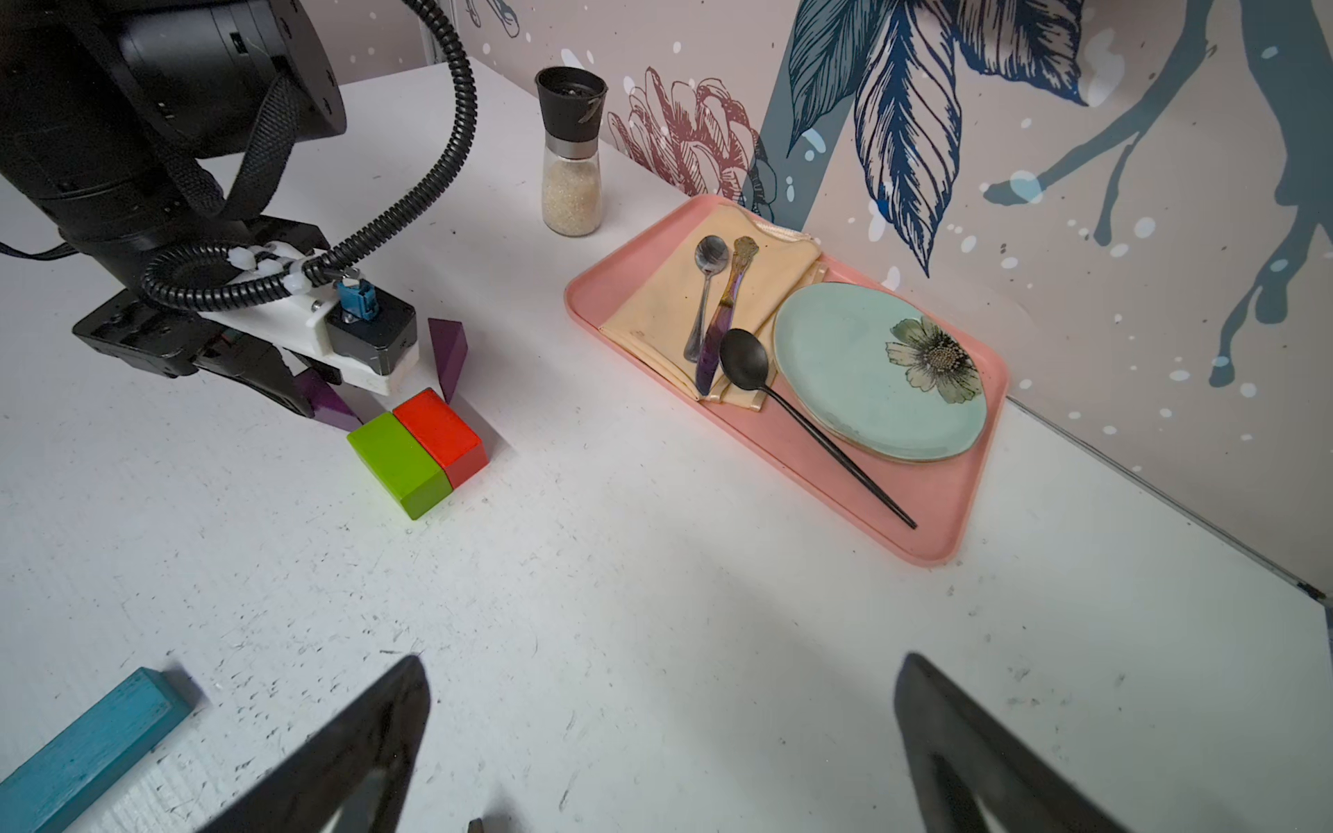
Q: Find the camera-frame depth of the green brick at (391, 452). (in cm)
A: 29.9 centimeters
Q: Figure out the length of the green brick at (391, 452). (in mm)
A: 67 millimeters
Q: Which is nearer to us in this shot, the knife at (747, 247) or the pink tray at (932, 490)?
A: The pink tray
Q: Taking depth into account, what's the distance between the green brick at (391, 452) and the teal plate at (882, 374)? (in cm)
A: 40.6 centimeters
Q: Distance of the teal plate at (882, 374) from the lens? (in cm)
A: 43.6 centimeters
